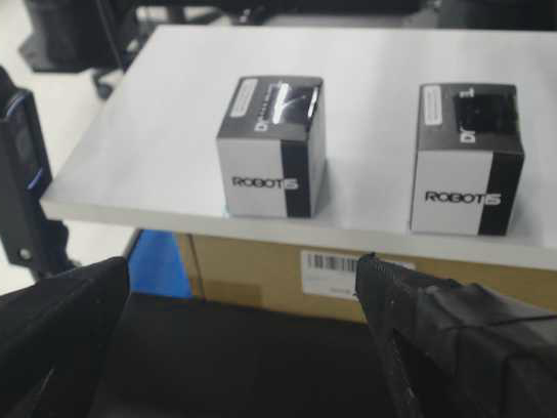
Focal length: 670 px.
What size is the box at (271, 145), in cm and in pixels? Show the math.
Physical size ~ 7.9 cm
Edge pixels: (271, 76), (271, 216)
Apparent size = 216 - 76 = 140 px
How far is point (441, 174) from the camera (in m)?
0.32
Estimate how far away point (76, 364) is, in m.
0.14
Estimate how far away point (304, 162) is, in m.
0.34
